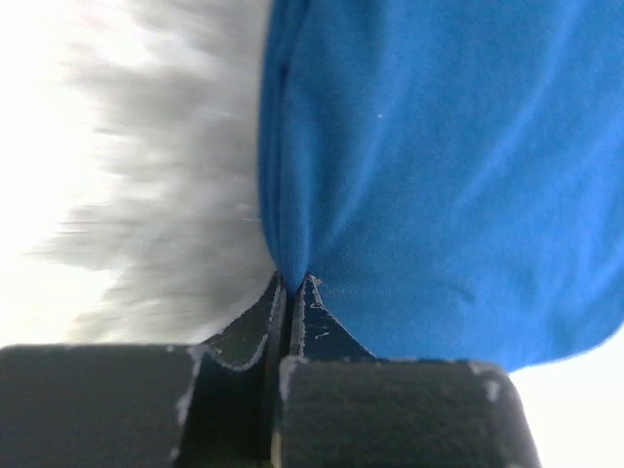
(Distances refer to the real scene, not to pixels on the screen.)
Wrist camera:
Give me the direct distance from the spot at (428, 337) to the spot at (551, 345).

roughly 10.5 cm

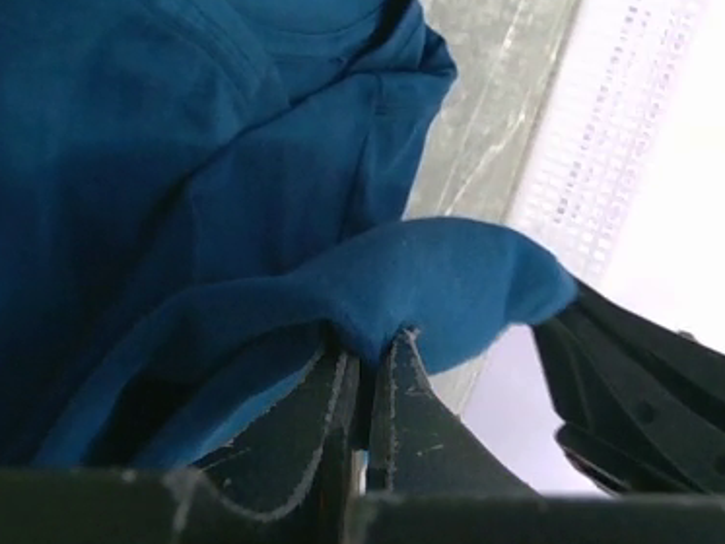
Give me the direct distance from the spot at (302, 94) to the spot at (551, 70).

roughly 40.5 cm

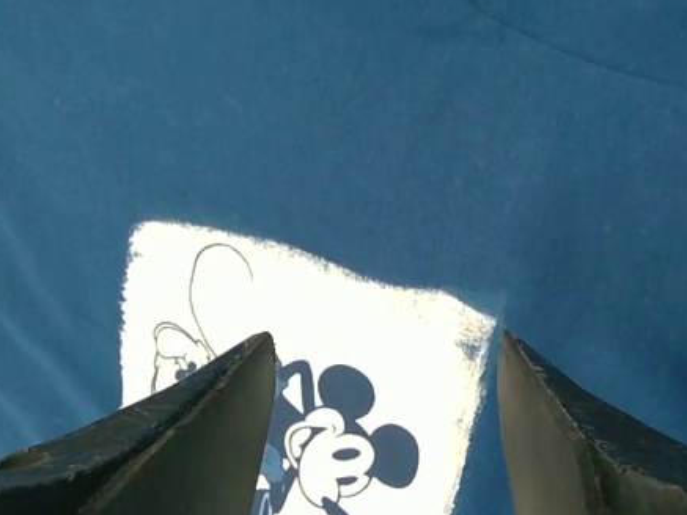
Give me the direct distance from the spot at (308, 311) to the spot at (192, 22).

roughly 12.8 cm

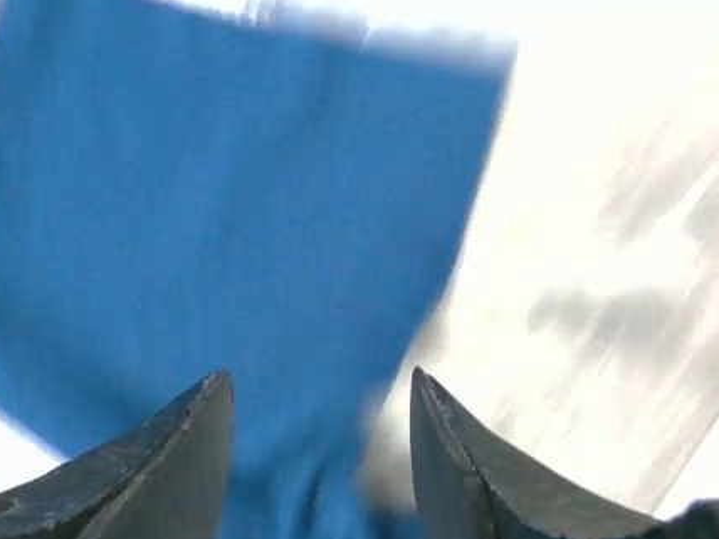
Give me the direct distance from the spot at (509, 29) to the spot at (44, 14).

roughly 14.3 cm

